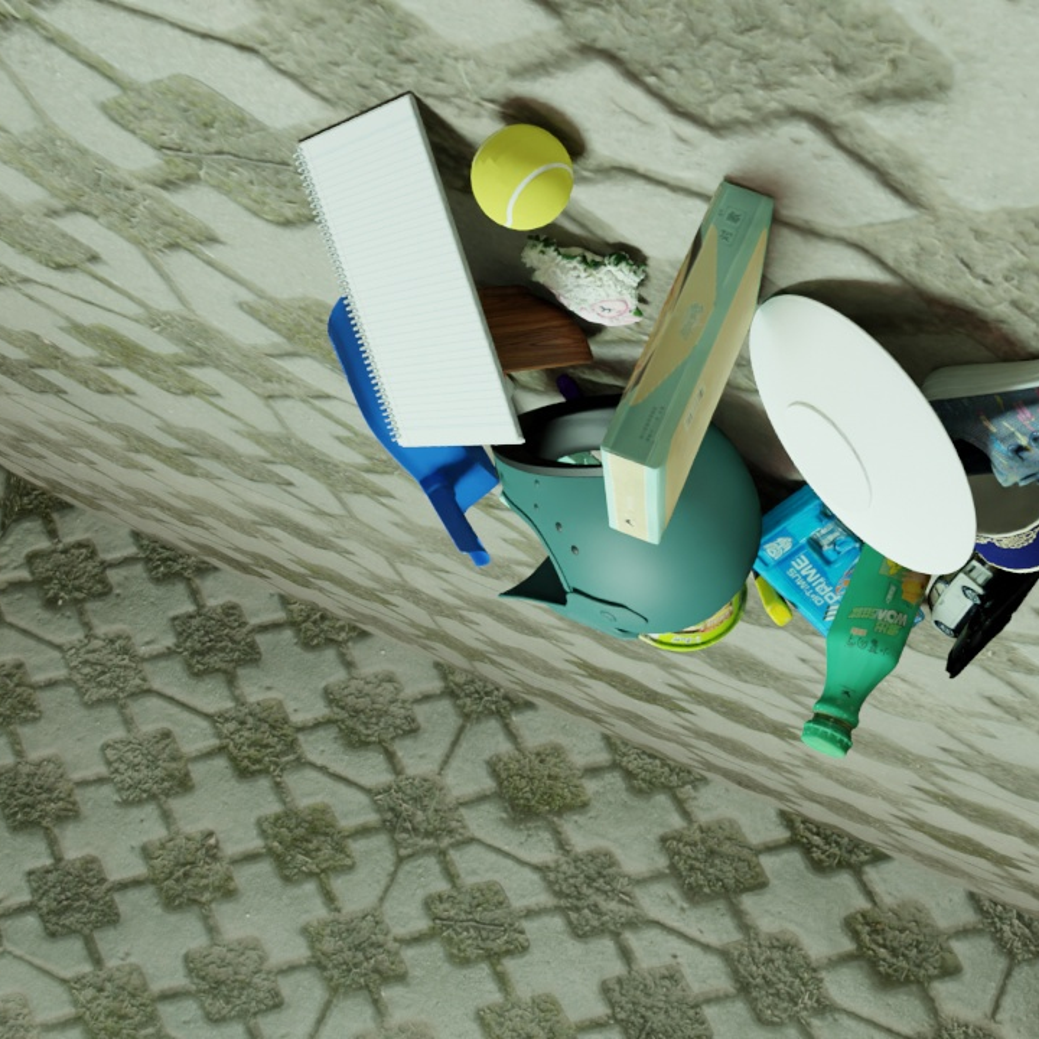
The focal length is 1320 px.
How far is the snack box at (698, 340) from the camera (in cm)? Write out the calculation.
Endpoints: (756, 191), (616, 529)
Physical span ≈ 23.4 cm
Span in pixels = √((756 - 616)² + (529 - 191)²) = 366 px
Distance from the camera = focal length × physical span / span in pixels = 1320 × 23.4 / 366 = 84.4 cm
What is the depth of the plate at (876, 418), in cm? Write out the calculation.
Endpoints: (764, 301), (962, 567)
Physical span ≈ 23.2 cm
Span in pixels = √((962 - 764)² + (567 - 301)²) = 332 px
Distance from the camera = focal length × physical span / span in pixels = 1320 × 23.2 / 332 = 92.2 cm
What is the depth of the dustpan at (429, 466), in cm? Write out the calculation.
Endpoints: (331, 341), (487, 553)
Physical span ≈ 25.1 cm
Span in pixels = √((487 - 331)² + (553 - 341)²) = 263 px
Distance from the camera = focal length × physical span / span in pixels = 1320 × 25.1 / 263 = 126.0 cm
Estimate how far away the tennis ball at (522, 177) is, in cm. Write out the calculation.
Endpoints: (522, 123), (522, 231)
Physical span ≈ 6.9 cm
Span in pixels = 231 - 123 = 108 px
Distance from the camera = focal length × physical span / span in pixels = 1320 × 6.9 / 108 = 84.3 cm
